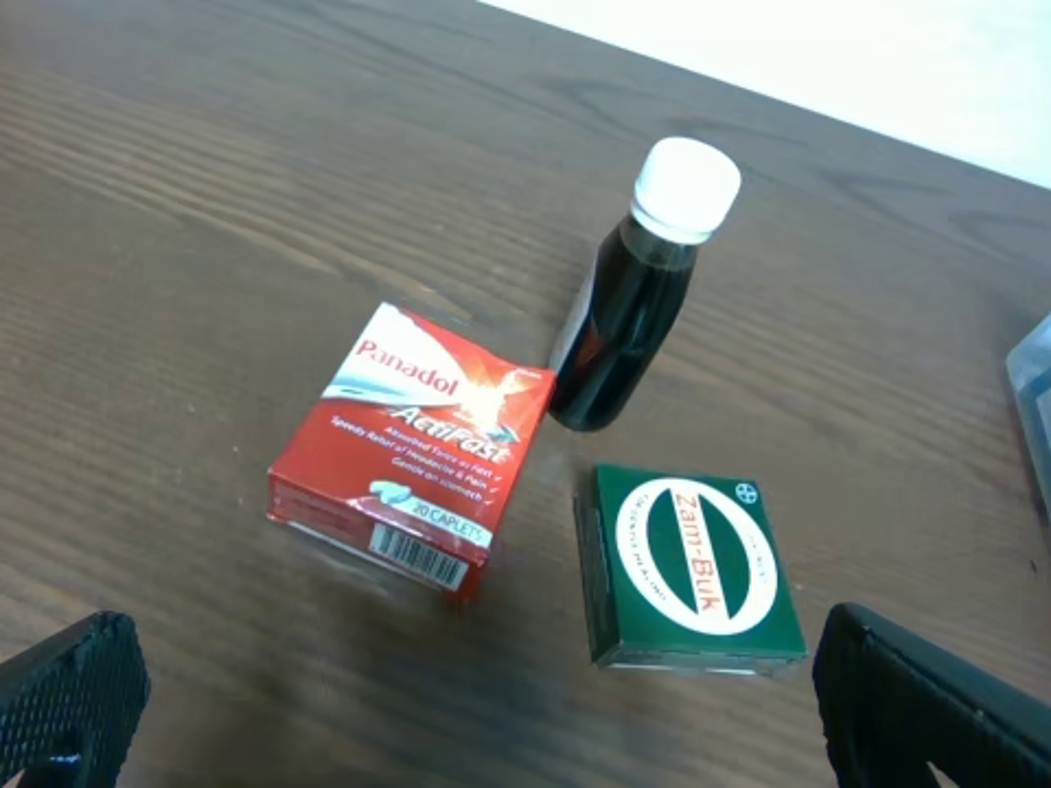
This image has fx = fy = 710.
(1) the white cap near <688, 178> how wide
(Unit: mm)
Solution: 29
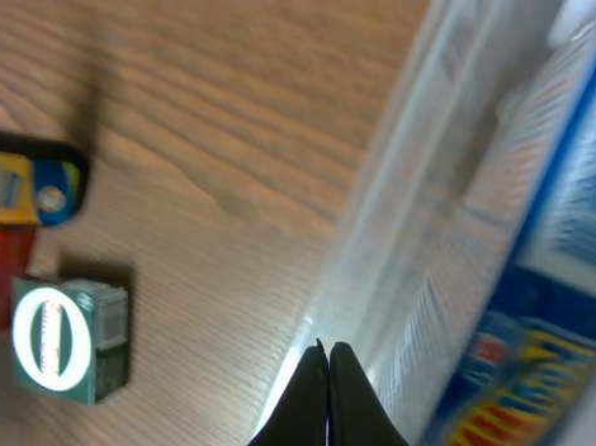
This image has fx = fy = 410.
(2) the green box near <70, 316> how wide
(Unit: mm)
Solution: 67
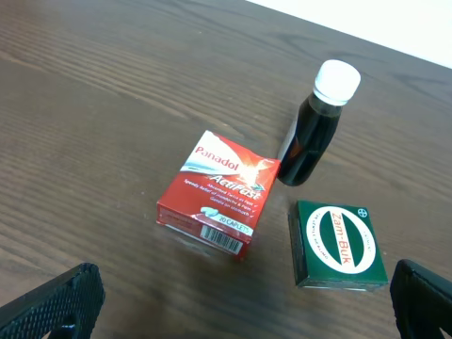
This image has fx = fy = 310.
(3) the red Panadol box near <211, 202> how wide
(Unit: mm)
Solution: 68
